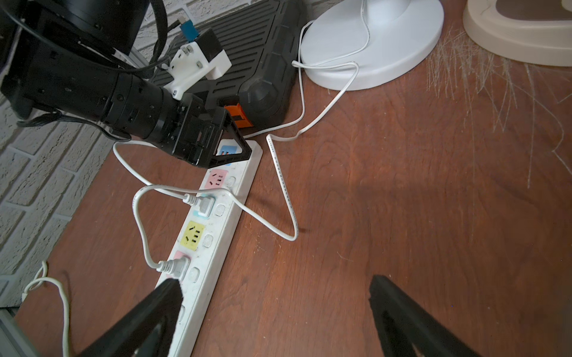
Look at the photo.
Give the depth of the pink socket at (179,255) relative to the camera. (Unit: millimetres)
274
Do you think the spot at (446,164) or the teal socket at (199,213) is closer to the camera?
spot at (446,164)
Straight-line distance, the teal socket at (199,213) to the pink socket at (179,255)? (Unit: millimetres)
57
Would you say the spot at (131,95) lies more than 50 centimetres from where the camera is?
No
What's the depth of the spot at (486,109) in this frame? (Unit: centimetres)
22.6
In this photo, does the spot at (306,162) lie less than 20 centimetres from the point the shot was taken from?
No
